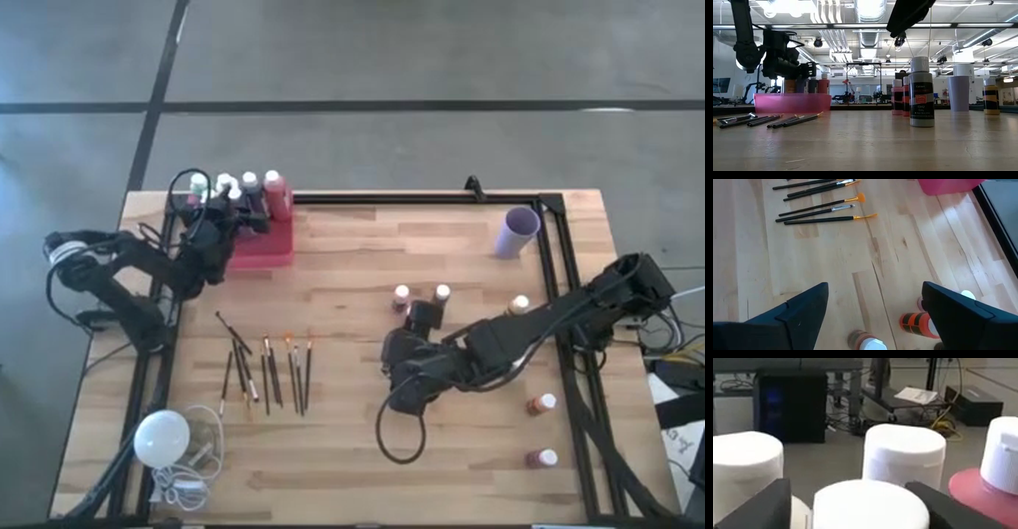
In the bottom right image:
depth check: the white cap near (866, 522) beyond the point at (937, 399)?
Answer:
No.
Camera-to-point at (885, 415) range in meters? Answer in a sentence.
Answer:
It's about 3.13 m away.
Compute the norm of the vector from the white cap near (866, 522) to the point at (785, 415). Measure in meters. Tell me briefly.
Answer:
roughly 2.45 m
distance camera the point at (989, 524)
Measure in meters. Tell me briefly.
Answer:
Roughly 0.08 m.
